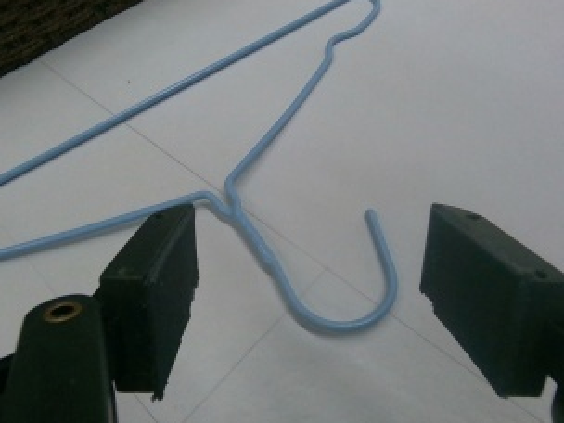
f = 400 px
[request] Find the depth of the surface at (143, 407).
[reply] 6.1 inches
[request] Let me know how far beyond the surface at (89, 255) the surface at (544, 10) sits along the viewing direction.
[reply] 3.4 inches
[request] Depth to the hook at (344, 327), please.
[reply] 6.5 inches
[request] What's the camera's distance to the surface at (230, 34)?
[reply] 11.9 inches
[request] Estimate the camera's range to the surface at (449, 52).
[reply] 10.4 inches
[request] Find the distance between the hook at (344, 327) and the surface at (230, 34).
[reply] 9.3 inches
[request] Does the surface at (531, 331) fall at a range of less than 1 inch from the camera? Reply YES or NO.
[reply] NO
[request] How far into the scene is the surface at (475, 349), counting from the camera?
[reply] 3.2 inches
